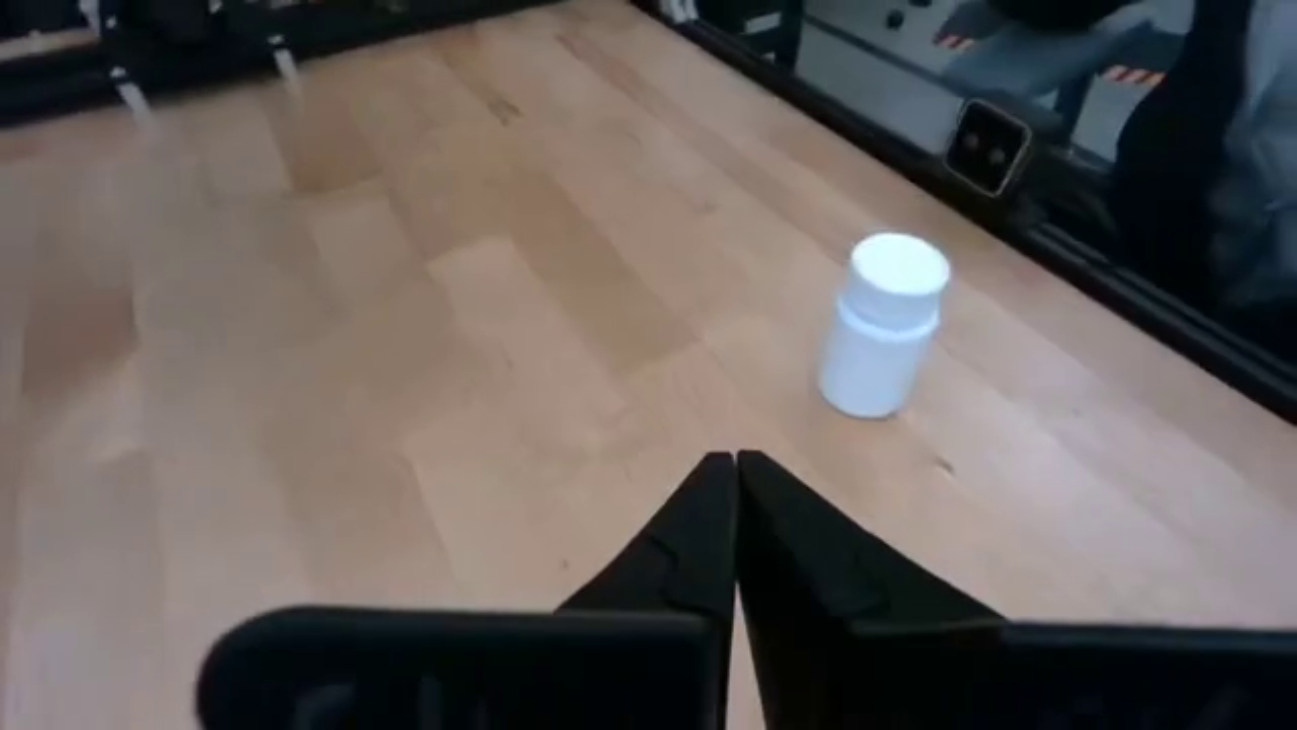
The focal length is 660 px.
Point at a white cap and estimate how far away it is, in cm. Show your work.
Location: (898, 266)
Edge pixels: (850, 272), (941, 291)
Span in the image = sqrt((941 - 850)**2 + (291 - 272)**2) = 93 px
Real span ~ 3.2 cm
Depth = focal length * real span / span in the image = 660 * 3.2 / 93 = 22.7 cm
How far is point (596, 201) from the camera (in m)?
0.392
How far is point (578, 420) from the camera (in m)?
0.282
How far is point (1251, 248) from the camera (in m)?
0.321
